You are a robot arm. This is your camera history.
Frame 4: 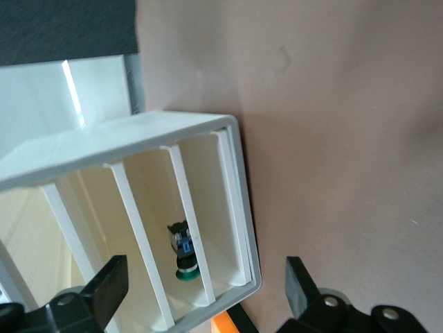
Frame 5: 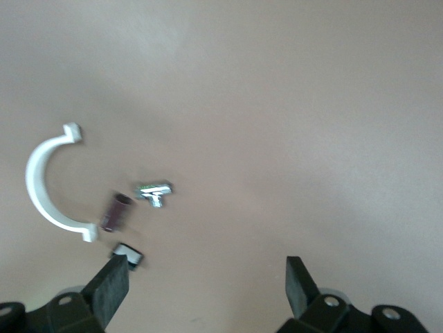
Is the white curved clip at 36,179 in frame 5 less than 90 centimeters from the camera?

Yes

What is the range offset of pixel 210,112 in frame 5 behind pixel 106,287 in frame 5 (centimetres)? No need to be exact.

30 centimeters

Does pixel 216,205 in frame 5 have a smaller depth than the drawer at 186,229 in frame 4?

No

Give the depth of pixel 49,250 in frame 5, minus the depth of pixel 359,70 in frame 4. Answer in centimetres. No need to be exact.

30 centimeters

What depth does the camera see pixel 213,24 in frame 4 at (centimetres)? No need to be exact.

34 centimeters

